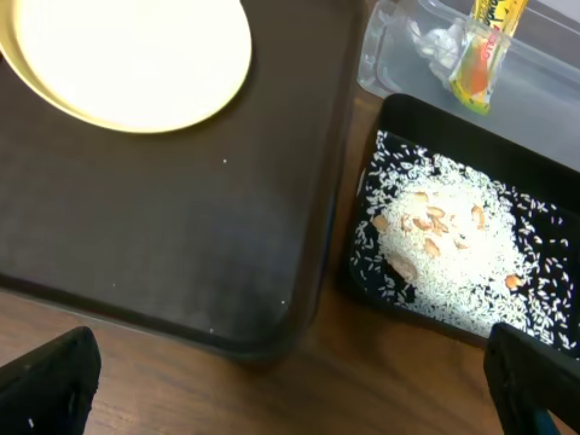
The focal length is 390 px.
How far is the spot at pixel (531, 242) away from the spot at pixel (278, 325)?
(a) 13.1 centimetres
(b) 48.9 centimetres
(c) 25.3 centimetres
(c) 25.3 centimetres
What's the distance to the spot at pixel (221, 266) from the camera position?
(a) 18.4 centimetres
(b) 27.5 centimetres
(b) 27.5 centimetres
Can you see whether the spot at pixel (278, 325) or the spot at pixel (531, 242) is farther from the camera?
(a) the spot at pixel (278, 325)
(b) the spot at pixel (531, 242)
(b) the spot at pixel (531, 242)
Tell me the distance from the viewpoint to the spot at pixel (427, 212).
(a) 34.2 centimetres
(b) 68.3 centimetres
(a) 34.2 centimetres
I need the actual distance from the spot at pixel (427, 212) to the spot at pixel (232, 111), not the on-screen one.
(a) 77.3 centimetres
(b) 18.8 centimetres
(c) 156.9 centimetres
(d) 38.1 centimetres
(b) 18.8 centimetres
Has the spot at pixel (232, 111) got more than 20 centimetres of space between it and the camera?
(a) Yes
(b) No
(a) Yes
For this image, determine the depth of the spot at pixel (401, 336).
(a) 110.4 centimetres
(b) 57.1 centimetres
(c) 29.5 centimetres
(c) 29.5 centimetres
